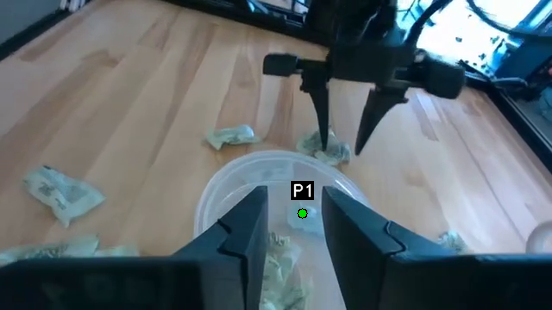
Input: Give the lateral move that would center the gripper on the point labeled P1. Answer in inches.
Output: right: 0.6
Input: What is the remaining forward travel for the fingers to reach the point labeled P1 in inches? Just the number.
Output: 4.8
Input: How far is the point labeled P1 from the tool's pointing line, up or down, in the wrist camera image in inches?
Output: down: 3.3
